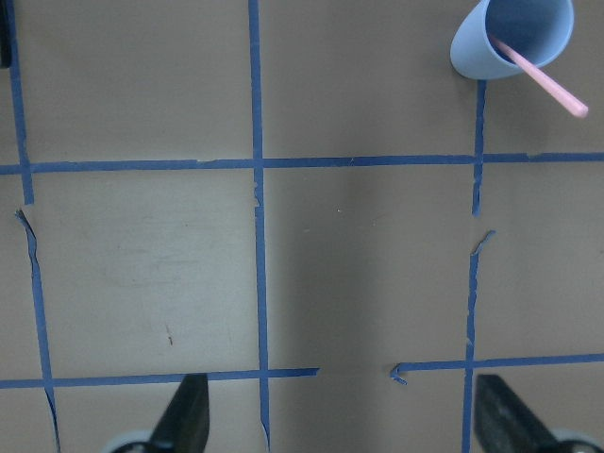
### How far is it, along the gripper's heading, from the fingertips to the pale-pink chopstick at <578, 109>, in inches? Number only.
5.8

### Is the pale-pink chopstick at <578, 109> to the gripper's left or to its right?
right

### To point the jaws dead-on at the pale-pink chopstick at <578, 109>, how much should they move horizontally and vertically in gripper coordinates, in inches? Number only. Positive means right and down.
[6.8, -4.9]

